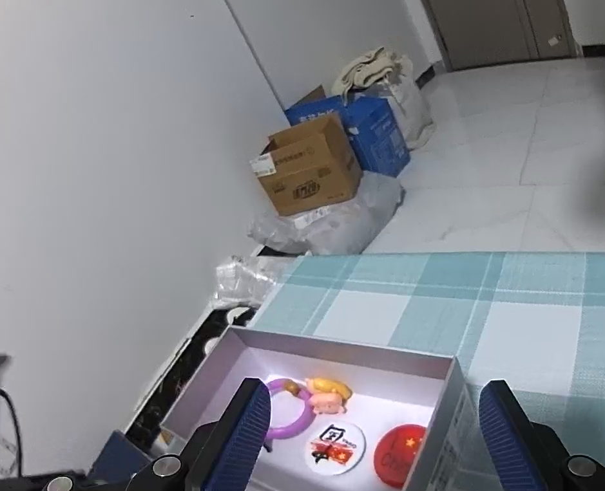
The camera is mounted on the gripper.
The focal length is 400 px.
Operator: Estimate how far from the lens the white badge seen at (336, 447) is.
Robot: 23.3 cm
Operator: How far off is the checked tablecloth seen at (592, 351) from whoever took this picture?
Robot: 19.6 cm
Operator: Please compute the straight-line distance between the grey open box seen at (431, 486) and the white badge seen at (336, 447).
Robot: 8.6 cm
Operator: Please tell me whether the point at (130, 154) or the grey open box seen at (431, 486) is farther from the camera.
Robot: the point at (130, 154)
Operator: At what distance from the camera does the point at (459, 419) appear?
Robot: 18.5 cm
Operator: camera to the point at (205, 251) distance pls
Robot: 115.6 cm
